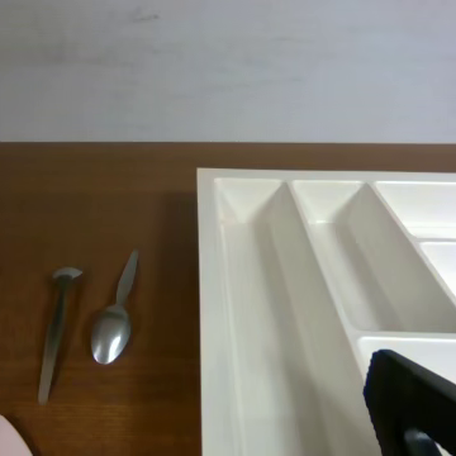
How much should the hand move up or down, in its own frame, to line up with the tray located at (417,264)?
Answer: Shift 9.4 cm down.
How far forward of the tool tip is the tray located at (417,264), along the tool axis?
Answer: Approximately 20.6 cm.
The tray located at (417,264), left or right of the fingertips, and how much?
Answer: 19.1 cm right, approximately.
